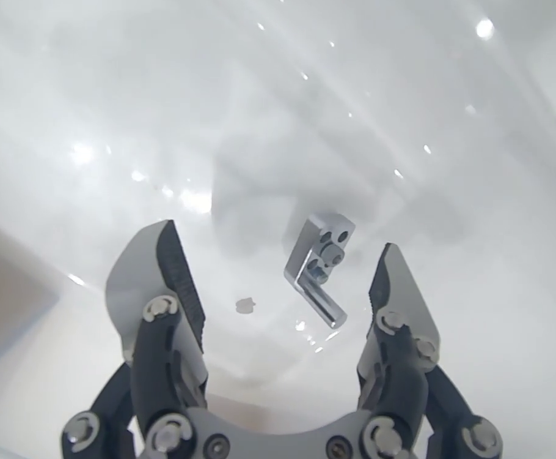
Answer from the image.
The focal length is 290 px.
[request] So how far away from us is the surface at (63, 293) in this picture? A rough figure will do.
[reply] 16 cm
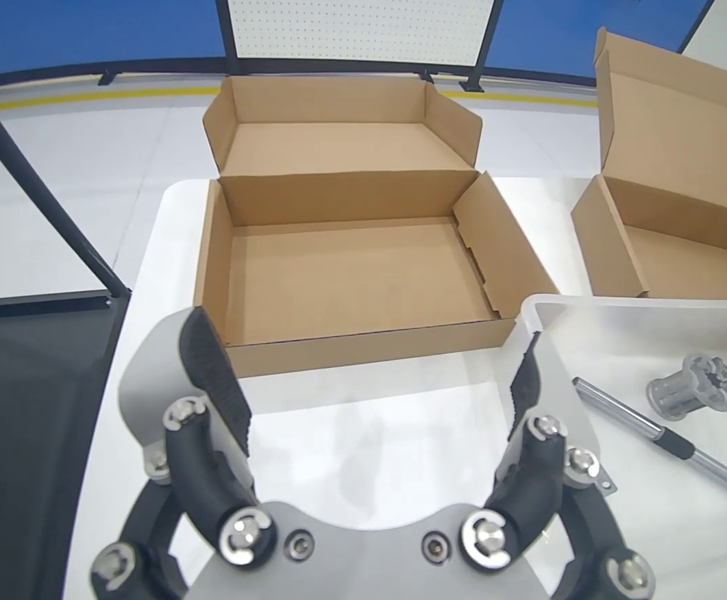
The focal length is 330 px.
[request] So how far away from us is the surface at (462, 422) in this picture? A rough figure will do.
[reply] 30 cm
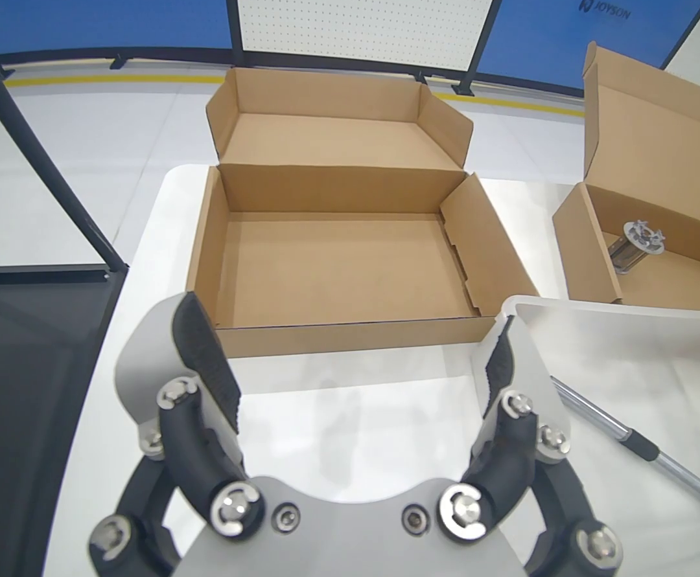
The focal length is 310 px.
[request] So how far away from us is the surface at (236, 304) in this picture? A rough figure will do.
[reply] 33 cm
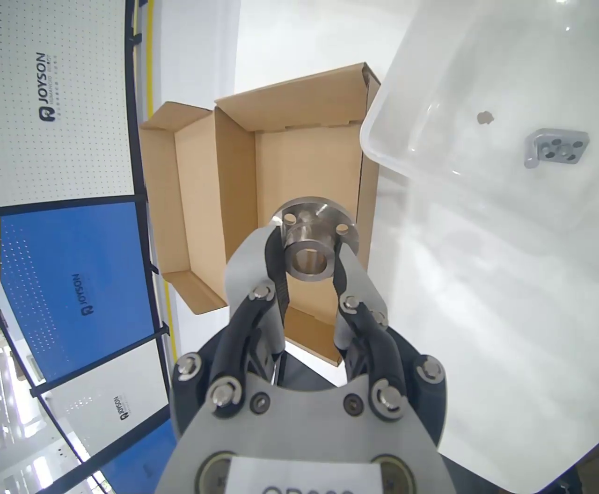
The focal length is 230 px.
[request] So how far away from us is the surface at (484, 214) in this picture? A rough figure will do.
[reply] 21 cm
